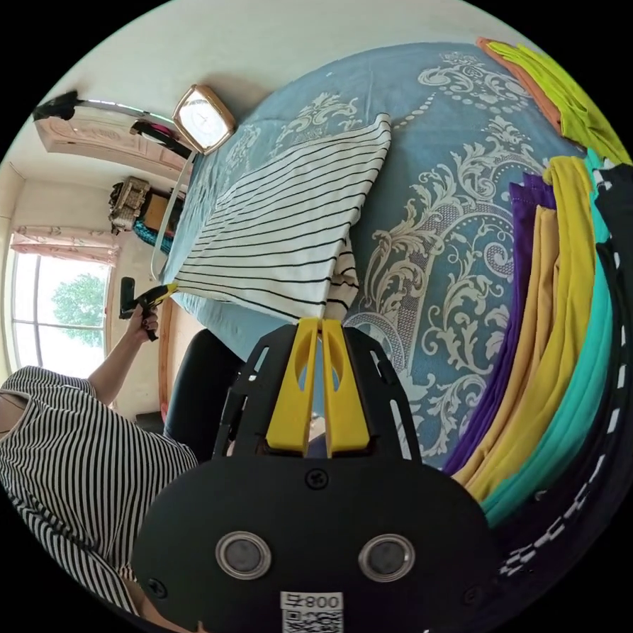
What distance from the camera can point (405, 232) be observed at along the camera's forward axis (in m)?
0.214

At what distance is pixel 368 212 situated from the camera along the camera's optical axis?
9.70 inches

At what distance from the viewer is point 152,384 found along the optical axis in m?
2.832

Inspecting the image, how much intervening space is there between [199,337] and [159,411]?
4.142 meters

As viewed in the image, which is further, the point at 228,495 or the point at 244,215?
the point at 244,215

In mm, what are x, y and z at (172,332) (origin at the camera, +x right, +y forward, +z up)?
(-2374, 2786, -237)

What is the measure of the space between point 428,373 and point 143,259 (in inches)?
141.37

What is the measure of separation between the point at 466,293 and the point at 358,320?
0.418 feet

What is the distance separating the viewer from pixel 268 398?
0.071m

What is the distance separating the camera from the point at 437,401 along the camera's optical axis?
6.71 inches

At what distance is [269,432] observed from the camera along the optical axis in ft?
0.195

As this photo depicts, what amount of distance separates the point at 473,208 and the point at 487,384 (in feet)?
0.621

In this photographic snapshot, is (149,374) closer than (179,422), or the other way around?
(179,422)

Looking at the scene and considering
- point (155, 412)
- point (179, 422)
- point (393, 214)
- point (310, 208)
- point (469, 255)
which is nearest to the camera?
point (469, 255)

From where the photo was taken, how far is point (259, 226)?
0.373 m

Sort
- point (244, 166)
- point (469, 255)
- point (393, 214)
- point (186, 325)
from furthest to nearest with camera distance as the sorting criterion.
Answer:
point (186, 325), point (244, 166), point (393, 214), point (469, 255)

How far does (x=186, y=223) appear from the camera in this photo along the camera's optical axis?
83.6 centimetres

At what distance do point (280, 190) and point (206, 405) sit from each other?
21.45 inches

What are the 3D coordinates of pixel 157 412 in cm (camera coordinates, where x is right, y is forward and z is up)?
(-317.6, 290.1, -183.7)

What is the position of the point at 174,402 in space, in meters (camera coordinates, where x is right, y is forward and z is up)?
(-0.393, 0.433, -0.229)

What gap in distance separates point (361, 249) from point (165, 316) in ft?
11.819

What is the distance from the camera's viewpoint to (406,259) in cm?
21.2

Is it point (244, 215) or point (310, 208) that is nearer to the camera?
point (310, 208)
